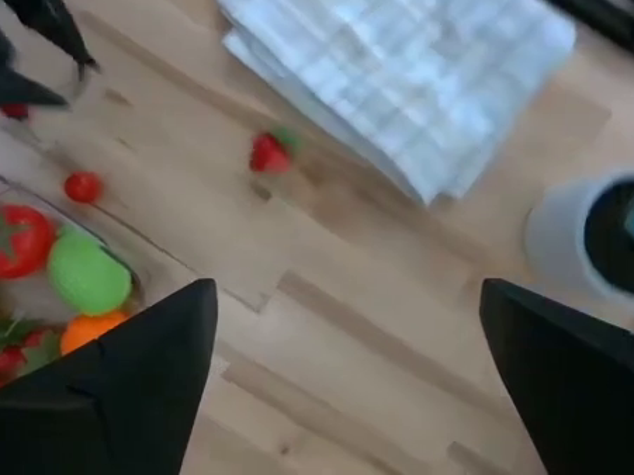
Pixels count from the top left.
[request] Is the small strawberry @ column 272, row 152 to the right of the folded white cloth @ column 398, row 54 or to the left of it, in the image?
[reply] Left
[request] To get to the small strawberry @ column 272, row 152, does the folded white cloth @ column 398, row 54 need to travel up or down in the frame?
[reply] Down
